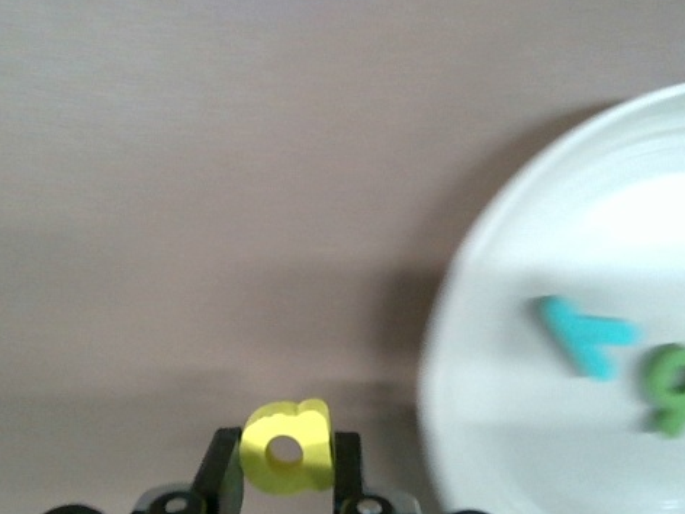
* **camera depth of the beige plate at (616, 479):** 8.4 in
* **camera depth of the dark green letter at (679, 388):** 8.1 in
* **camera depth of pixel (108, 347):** 8.0 in
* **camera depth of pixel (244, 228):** 7.8 in
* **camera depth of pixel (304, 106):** 7.6 in
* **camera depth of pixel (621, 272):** 8.0 in
